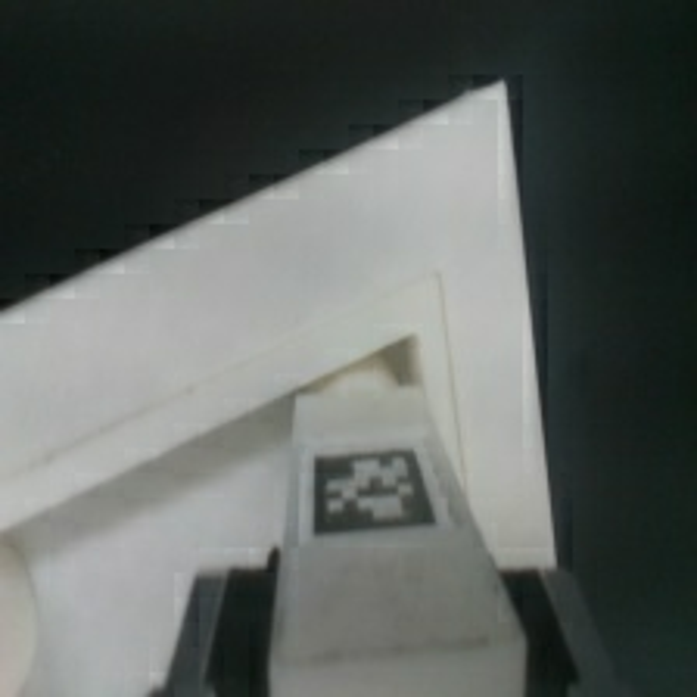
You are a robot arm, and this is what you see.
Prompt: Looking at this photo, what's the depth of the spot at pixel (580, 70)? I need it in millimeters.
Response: about 140 millimeters

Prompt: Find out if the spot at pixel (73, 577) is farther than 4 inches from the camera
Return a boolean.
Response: true

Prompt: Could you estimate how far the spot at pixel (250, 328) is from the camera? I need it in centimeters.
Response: about 11.4 centimeters

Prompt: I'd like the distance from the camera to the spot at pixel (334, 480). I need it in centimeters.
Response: about 8.3 centimeters

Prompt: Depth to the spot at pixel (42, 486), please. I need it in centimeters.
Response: about 11.5 centimeters

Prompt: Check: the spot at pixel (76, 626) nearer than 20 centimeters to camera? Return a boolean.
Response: true

